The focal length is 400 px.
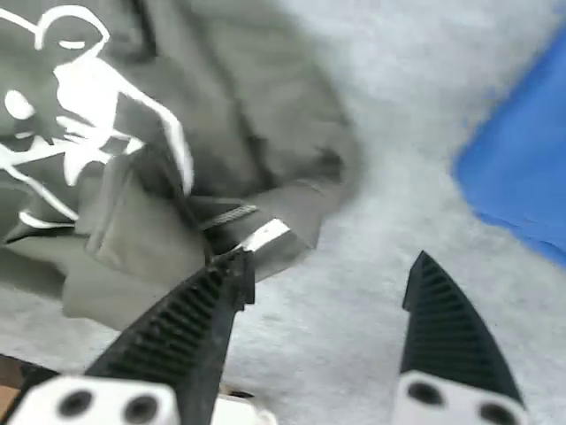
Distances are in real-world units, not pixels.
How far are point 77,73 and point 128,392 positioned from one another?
0.151 metres

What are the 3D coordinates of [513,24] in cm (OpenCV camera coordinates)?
(9.0, -7.0, 15.3)

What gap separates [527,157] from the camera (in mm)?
155

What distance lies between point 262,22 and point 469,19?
8.0 centimetres

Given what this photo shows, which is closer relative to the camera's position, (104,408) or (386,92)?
(104,408)

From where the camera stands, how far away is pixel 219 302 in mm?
108

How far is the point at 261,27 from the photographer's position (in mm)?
161

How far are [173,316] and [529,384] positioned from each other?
264 mm

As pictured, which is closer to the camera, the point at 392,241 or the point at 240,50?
the point at 240,50

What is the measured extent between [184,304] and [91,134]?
124 millimetres

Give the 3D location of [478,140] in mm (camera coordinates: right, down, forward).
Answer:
(86, -29, 172)

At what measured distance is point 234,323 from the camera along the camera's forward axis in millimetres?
249

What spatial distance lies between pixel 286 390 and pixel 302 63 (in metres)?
0.217

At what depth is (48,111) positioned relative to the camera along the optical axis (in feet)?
0.613

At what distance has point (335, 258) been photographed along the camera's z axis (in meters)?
0.218

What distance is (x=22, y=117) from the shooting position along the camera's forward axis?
18.9 cm

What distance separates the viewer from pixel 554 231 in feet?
0.546

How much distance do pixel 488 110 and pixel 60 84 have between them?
0.187 m

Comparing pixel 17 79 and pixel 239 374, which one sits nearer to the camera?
pixel 17 79

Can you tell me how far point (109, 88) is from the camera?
7.04 inches

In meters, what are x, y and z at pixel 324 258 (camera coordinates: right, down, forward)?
(0.025, 0.027, 0.219)

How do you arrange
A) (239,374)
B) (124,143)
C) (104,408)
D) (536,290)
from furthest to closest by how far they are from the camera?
1. (239,374)
2. (536,290)
3. (124,143)
4. (104,408)

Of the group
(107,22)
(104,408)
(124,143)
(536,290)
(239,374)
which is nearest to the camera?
(104,408)
